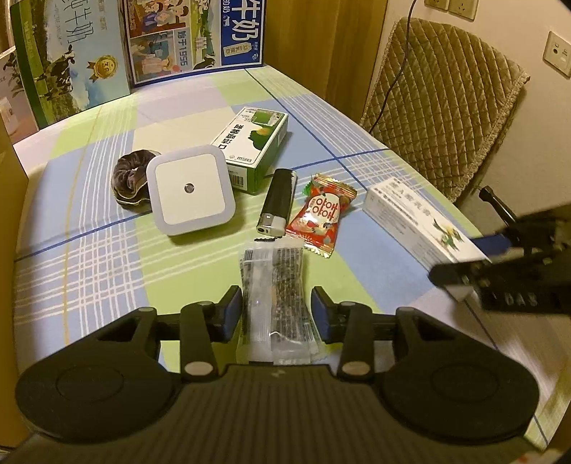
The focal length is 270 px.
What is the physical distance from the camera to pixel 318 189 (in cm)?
22.7

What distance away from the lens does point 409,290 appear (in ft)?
0.629

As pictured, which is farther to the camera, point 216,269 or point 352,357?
point 216,269

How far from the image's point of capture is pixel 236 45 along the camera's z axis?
44.2 centimetres

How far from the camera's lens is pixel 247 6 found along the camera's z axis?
1.257 ft

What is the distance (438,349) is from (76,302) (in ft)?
0.745

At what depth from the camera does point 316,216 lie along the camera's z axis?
21.5 cm

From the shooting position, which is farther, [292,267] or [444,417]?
[292,267]

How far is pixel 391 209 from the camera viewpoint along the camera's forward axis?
216 mm

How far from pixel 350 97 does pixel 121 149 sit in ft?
2.579

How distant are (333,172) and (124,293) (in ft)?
0.755

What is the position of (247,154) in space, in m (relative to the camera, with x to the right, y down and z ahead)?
(-0.034, -0.070, 0.234)

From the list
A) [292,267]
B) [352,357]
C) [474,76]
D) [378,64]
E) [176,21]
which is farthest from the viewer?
[378,64]

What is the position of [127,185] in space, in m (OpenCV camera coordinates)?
(-0.138, -0.040, 0.205)

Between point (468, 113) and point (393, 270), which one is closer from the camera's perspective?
point (393, 270)

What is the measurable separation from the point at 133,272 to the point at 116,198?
0.256 ft

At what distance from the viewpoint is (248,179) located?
0.234 metres

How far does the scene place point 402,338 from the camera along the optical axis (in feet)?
0.249

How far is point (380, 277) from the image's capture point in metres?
0.199

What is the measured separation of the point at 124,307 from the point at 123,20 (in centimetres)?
47.9

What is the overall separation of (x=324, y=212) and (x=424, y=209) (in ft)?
0.298

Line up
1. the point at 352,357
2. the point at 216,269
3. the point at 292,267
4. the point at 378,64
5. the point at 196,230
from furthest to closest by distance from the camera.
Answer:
the point at 378,64 > the point at 196,230 > the point at 216,269 > the point at 292,267 > the point at 352,357

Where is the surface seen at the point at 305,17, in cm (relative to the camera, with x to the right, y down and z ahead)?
(5.8, -56.1, 53.6)
